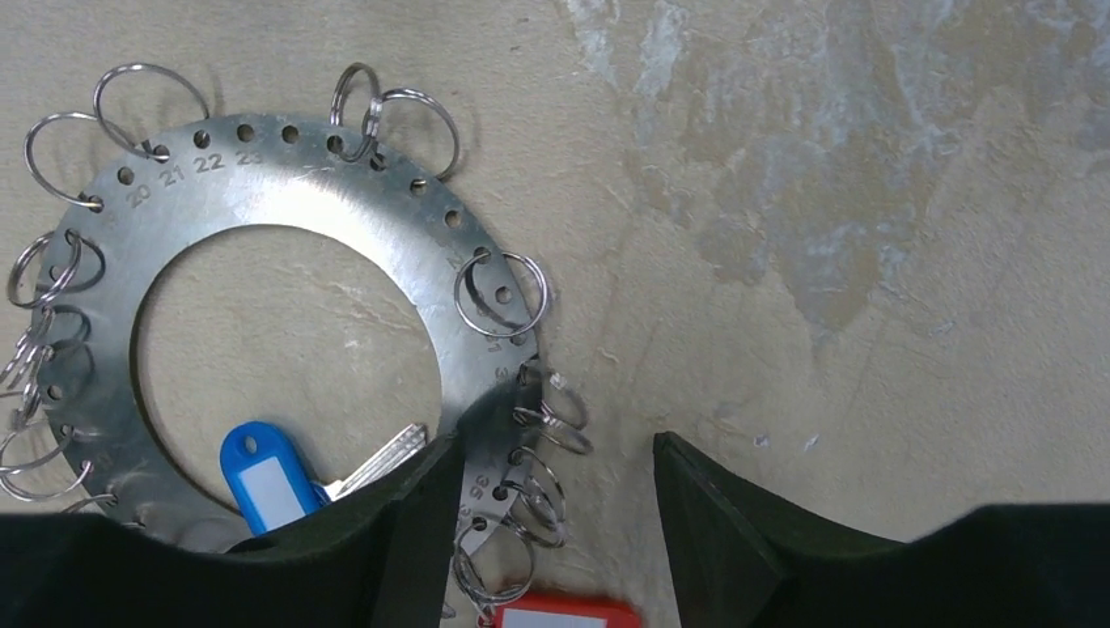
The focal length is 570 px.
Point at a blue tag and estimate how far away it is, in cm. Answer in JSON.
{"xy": [259, 463], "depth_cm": 15.6}
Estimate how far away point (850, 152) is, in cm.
13.7
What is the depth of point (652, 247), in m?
0.14
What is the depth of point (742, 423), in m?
0.15
